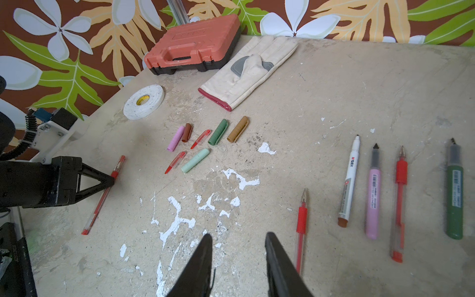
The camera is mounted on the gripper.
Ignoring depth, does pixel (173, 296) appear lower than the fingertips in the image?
Yep.
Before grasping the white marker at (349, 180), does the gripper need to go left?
nope
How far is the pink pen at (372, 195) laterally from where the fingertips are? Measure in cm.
Should be 16.2 cm right.
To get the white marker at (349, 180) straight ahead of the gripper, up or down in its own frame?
Move down.
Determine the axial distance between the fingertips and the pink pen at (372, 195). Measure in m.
Close to 0.094 m.
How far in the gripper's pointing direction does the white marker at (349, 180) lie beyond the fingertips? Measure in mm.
Roughly 115 mm ahead of the tips.
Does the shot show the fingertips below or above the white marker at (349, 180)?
In the shot, the fingertips are below the white marker at (349, 180).
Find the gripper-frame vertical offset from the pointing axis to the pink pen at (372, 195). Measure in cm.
The gripper should go 4.9 cm down.
